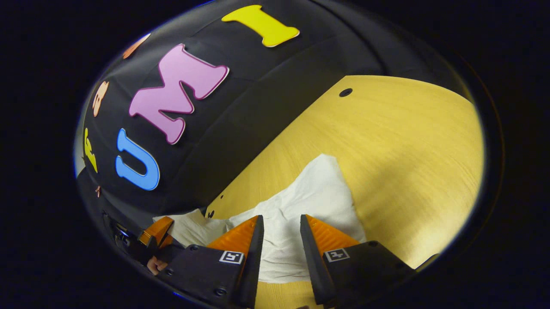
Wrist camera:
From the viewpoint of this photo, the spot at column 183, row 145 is 46 centimetres away.
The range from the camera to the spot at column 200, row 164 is 54 centimetres.
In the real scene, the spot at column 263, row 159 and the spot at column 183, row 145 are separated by 34 centimetres, point to point.
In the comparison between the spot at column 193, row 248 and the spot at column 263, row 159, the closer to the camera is the spot at column 193, row 248.
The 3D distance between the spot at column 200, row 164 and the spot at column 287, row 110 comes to 45 centimetres.
